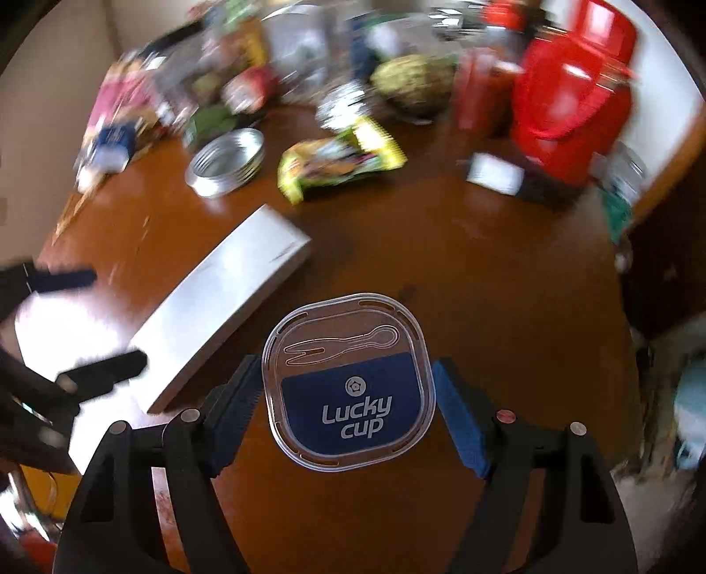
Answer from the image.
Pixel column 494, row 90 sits 191 mm from the camera.
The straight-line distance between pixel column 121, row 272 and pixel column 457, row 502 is 335 mm.
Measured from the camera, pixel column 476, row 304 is 160 mm away.
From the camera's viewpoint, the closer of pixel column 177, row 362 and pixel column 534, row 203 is pixel column 177, row 362.
